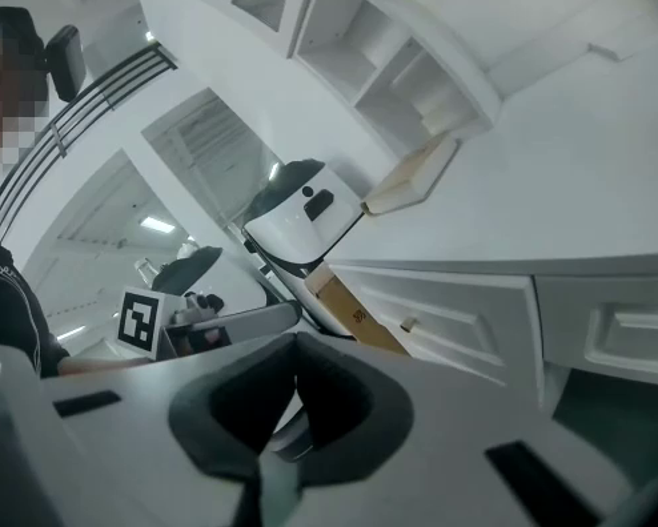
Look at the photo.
Where along the depth axis is the small knob near x=410, y=324, counting from the camera?
Answer:
roughly 31.9 centimetres
From this vantage point, how far off is the desk drawer near x=442, y=317?
Answer:
roughly 25.1 centimetres
Between point x=179, y=294 and point x=169, y=120, which is at greater depth?
Answer:
point x=169, y=120
